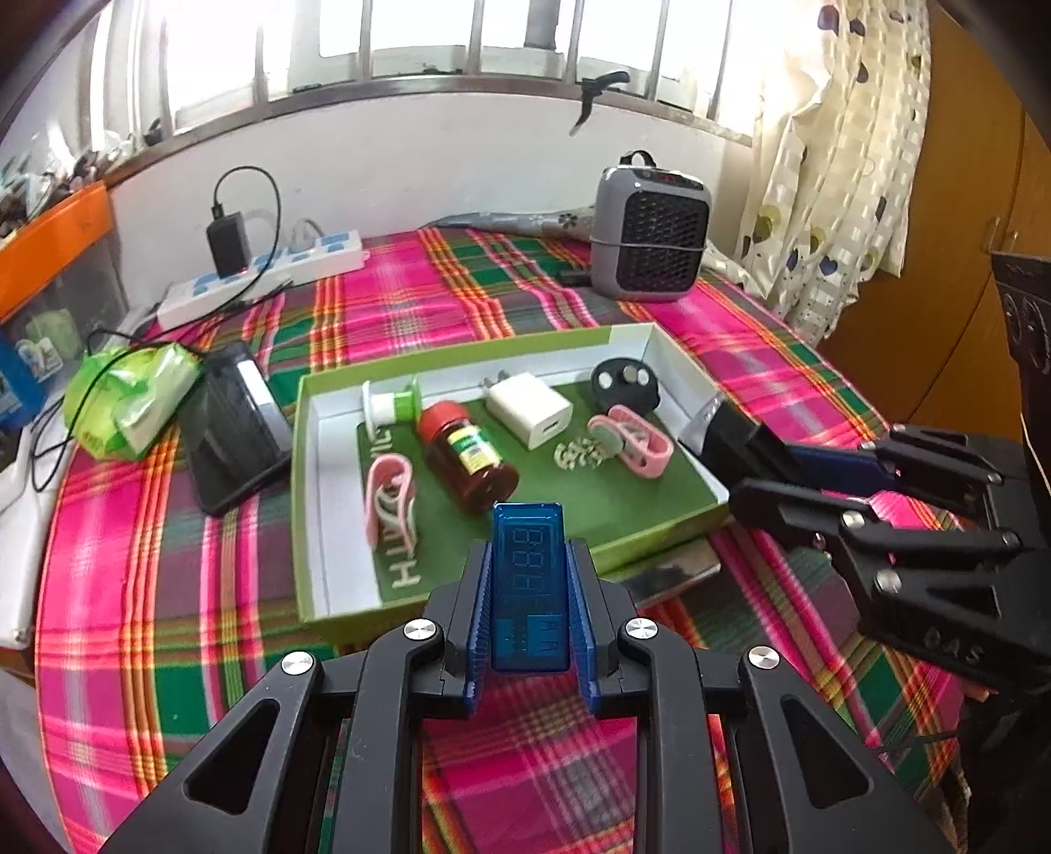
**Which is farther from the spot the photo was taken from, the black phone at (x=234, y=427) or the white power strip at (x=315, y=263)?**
the white power strip

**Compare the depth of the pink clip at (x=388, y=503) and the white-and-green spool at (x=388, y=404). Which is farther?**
the white-and-green spool

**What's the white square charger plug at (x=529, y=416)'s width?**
roughly 0.046 meters

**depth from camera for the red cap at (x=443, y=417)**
roughly 0.200 meters

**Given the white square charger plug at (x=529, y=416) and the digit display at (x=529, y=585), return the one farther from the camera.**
the white square charger plug

